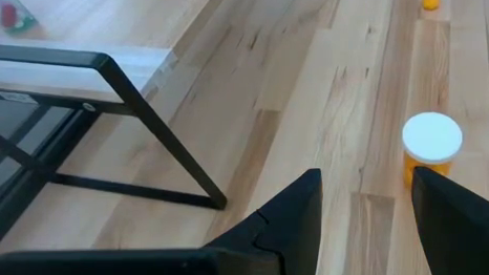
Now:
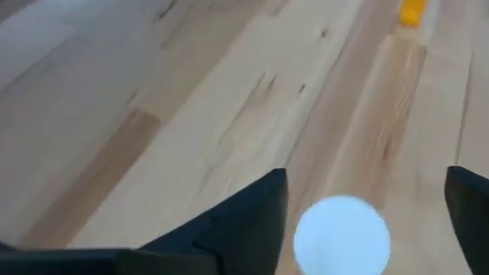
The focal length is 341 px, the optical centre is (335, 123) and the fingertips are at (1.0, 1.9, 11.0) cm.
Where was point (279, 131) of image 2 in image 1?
[361, 101]
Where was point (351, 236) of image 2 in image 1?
[437, 132]
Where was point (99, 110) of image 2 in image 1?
[236, 115]
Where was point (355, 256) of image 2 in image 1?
[442, 140]
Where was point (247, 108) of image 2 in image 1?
[333, 91]
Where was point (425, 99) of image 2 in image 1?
[458, 58]
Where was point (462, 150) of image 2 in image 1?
out of view
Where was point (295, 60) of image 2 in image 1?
[355, 53]
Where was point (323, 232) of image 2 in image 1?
[419, 132]
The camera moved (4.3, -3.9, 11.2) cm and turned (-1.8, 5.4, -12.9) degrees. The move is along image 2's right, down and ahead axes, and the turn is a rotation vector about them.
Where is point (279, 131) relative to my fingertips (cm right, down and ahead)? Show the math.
Same point in image 1: (361, 101)
Lens distortion: small
Without the rotation = (361, 101) rotated by (1.8, -5.4, 12.9) degrees = (335, 93)
Parallax in x = 335 − 279 = 56 px
Pixels from centre = 335 − 335 = 0 px
Depth = (focal length × move right − pixels from centre × move ahead) / parallax = (341 × 4.3 − 0 × 11.2) / 56 = (1466.3 − 0) / 56 = 1466.3 / 56 = 26.2 cm
Right of the camera = (x − centre x) × depth / focal length = (279 − 335) × 26.2 / 341 = -4.3 cm
Down from the camera = (y − centre y) × depth / focal length = (131 − 123) × 26.2 / 341 = 0.6 cm
From the fingertips = (right, down, depth) − fingertips = (-4.3, 0.6, 26.2) − (1.0, 1.9, 11.0) = (-5.3, -1.3, 15.2) cm
Between the fingers? no
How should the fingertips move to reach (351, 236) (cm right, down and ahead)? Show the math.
Same point in image 1: (437, 132)
Lens distortion: small
Without the rotation = (437, 132) rotated by (1.8, -5.4, 12.9) degrees = (400, 140)
Parallax in y = 140 − 236 = -96 px
Pixels from centre = 140 − 123 = 17 px
Depth = (focal length × move down − pixels from centre × move ahead) / parallax = (341 × (-3.9) − 17 × 11.2) / (-96) = (-1329.9 − 190.4) / (-96) = -1520.3 / (-96) = 15.8 cm
Right of the camera = (x − centre x) × depth / focal length = (351 − 335) × 15.8 / 341 = 0.7 cm
Down from the camera = (y − centre y) × depth / focal length = (236 − 123) × 15.8 / 341 = 5.2 cm
From the fingertips = (right, down, depth) − fingertips = (0.7, 5.2, 15.8) − (1.0, 1.9, 11.0) = (-0.3, 3.3, 4.8) cm
Between the fingers? no
